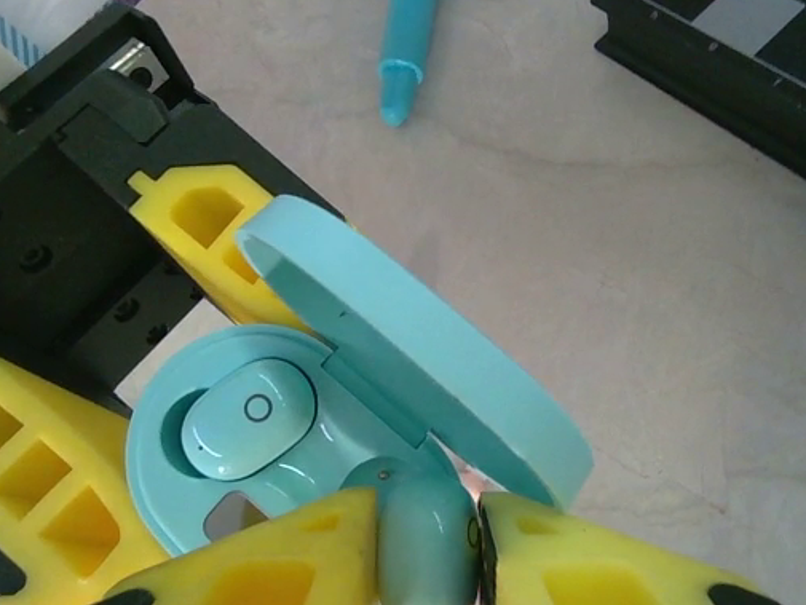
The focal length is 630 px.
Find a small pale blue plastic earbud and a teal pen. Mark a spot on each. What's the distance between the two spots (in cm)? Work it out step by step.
Small pale blue plastic earbud: at (257, 412), depth ≈ 9.4 cm
Teal pen: at (399, 37), depth ≈ 42.4 cm
Difference across the image ≈ 18.9 cm
Depth difference = 42.4 − 9.4 = 33.0 cm
Distance = √(difference across the image² + depth difference²) = √(18.9² + 33.0²) = 38.0 cm
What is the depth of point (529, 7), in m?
0.44
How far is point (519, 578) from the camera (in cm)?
6.5
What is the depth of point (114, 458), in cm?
10.2
